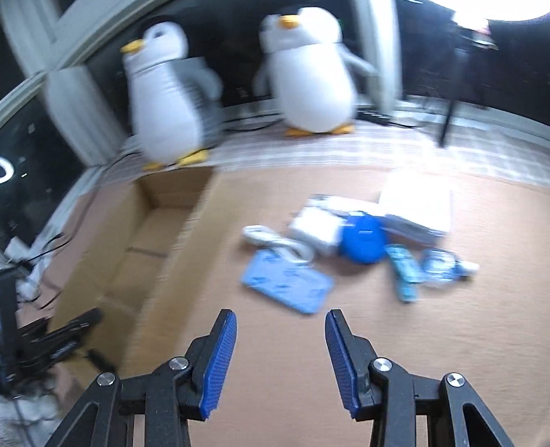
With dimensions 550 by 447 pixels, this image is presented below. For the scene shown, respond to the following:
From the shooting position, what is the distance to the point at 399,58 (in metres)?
0.315

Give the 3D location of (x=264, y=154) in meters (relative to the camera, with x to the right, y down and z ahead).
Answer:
(-0.017, -0.108, 0.387)

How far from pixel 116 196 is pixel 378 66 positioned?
547 mm

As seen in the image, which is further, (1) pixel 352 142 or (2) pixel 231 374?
(1) pixel 352 142

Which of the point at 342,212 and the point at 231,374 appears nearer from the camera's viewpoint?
the point at 231,374

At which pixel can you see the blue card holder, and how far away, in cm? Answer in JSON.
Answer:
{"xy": [287, 282], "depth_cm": 22.6}

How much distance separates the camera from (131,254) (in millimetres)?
316

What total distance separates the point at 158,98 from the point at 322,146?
28.3 centimetres

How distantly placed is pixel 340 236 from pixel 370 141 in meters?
0.204

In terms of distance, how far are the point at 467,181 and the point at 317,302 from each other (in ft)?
0.822

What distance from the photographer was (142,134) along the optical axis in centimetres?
41.0

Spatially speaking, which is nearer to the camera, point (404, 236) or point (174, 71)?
point (404, 236)

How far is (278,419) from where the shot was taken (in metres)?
0.155

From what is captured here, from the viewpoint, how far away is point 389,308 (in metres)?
0.191

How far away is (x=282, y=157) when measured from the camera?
37.1 centimetres

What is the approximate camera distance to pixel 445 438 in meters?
0.038

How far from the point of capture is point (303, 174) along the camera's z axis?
328 mm

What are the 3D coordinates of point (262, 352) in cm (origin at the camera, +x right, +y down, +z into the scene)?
(-1.2, 11.0, 19.6)
